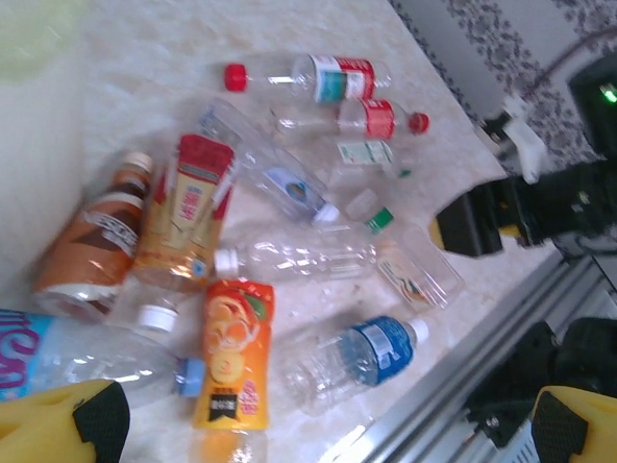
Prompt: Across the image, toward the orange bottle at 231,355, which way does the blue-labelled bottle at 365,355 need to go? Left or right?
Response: left

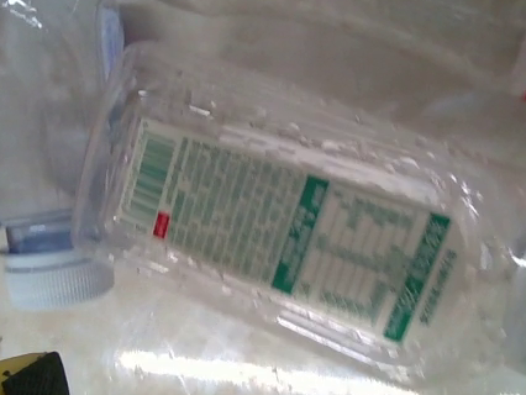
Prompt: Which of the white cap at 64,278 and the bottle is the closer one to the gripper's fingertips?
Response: white cap

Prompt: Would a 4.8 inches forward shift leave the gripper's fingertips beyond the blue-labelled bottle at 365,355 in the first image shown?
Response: Nope.

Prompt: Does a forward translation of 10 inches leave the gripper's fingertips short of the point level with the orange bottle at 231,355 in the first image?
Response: Nope.

